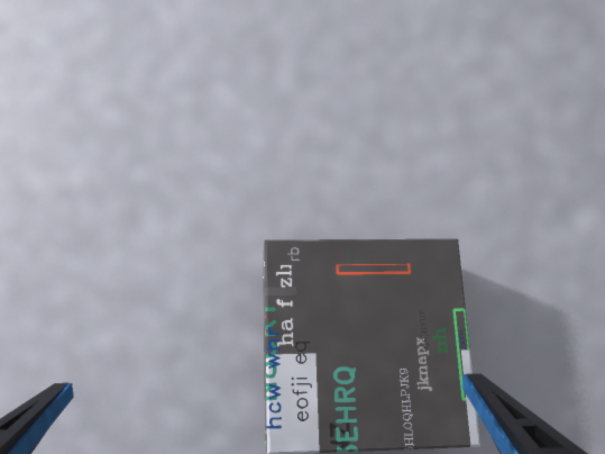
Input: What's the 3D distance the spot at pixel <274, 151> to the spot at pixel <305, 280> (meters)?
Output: 0.063
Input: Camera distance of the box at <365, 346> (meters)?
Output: 0.166
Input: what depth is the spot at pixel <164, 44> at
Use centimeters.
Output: 22.0
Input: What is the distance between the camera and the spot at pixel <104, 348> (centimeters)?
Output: 18.5
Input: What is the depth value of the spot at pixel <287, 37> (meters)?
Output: 0.226
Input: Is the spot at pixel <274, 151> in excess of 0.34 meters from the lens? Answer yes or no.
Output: no
